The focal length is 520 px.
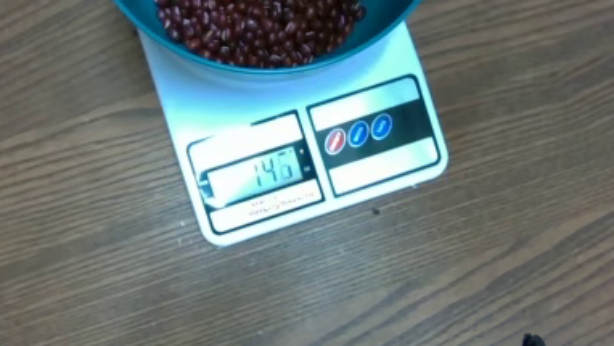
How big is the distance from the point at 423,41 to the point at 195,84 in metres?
0.15

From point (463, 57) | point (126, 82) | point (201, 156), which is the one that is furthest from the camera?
point (463, 57)

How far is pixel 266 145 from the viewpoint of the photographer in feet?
0.99

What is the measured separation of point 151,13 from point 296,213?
5.30 inches

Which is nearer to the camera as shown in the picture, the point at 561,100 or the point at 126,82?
the point at 126,82

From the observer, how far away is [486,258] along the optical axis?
32.6cm

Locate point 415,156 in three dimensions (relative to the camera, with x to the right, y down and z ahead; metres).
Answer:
(0.063, -0.009, 0.314)

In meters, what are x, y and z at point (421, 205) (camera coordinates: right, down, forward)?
(0.070, 0.020, 0.327)

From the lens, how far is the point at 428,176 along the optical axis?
0.32 m

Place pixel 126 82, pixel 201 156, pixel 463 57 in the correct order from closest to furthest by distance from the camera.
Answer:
pixel 201 156
pixel 126 82
pixel 463 57

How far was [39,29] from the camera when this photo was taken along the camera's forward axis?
31.9cm

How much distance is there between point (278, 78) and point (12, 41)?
0.19m

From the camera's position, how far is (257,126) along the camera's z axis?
0.992 ft

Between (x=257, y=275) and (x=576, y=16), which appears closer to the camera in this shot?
(x=257, y=275)

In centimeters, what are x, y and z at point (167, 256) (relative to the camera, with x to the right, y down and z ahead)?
(-8.4, 5.0, 30.7)

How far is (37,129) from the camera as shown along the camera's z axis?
1.018ft

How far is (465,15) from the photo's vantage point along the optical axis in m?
0.35

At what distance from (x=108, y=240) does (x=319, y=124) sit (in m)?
0.14

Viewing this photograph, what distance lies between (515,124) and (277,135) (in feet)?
0.50

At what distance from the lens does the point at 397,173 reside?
31.2 cm

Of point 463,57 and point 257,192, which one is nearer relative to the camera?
point 257,192

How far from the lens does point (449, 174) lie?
13.03 inches

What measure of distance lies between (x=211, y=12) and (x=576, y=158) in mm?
241
